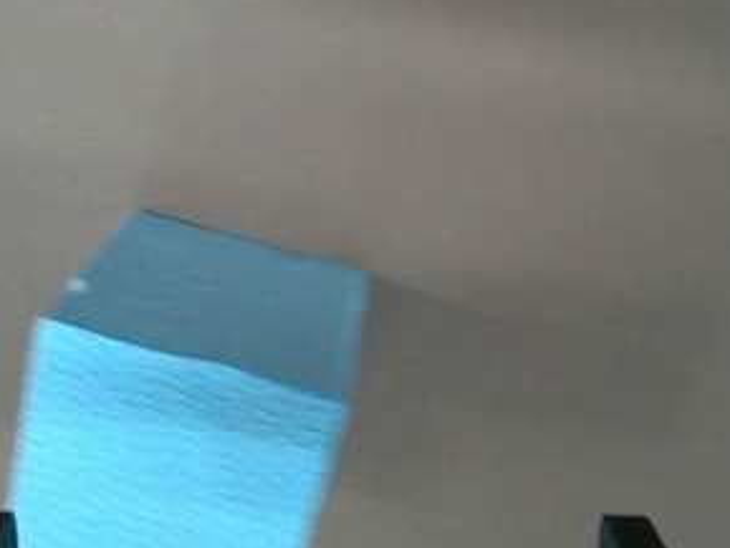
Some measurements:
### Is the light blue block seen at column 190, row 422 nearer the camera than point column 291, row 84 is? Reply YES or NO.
YES

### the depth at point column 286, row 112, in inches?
Somewhere near 8.8 in.

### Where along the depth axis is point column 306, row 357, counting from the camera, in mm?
Somewhere near 192 mm.

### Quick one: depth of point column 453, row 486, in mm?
The depth is 261 mm.

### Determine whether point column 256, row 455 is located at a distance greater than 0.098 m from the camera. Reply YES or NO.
YES

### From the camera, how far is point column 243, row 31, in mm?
It's 217 mm away.

